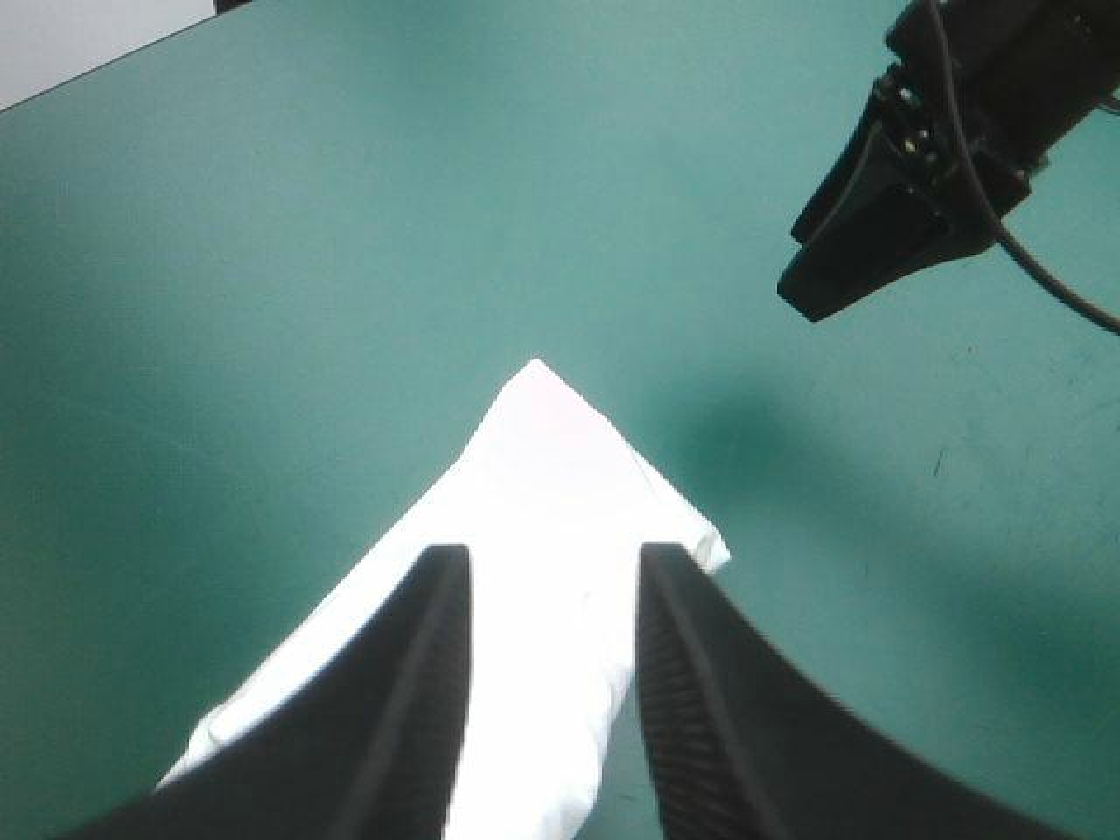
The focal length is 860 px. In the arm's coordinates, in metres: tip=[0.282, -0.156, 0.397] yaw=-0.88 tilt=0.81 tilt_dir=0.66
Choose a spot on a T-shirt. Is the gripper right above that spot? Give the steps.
T-shirt: at (562, 473)
Where the gripper would land: (545, 735)
Error right in the image ≈ 0.013 m
Error up in the image ≈ 0.128 m
Image right, in the arm's axes = (cos(yaw), sin(yaw)) = (cos(-0.88), sin(-0.88)) = (0.637, -0.771)
Image up, in the arm's axes = (-sin(yaw), cos(yaw)) = (0.771, 0.637)
Move = error right × image right + error up × image up = 0.013 × (0.637, -0.771) + 0.128 × (0.771, 0.637) = (0.107, 0.072) m
Goal = tip + move = (0.282, -0.156) + (0.107, 0.072) = (0.389, -0.084) m
Distance to move = √(0.107² + 0.072²) = 0.129 m
Lined up (within 0.02 m)? 0.129 ≥ 0.02, so no
